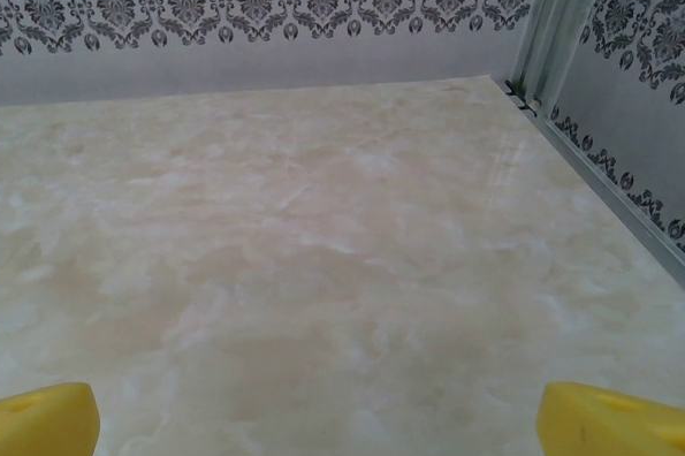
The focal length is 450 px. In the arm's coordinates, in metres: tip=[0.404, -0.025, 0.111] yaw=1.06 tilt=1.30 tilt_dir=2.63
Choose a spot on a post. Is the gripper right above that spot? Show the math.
Post: at (553, 22)
Spot straight below the gripper: below the image
Offset right in the image ≈ 0.211 m
Offset up in the image ≈ 0.376 m
Image right, in the arm's axes = (cos(yaw), sin(yaw)) = (cos(1.06), sin(1.06)) = (0.489, 0.872)
Image up, in the arm's axes = (-sin(yaw), cos(yaw)) = (-0.872, 0.489)
Move = offset right × image right + offset up × image up = 0.211 × (0.489, 0.872) + 0.376 × (-0.872, 0.489) = (-0.225, 0.368) m
Goal = tip + move = (0.404, -0.025) + (-0.225, 0.368) = (0.179, 0.343) m
Distance to move = √((-0.225)² + 0.368²) = 0.431 m
Lined up (within 0.02 m)? 0.431 ≥ 0.02, so no
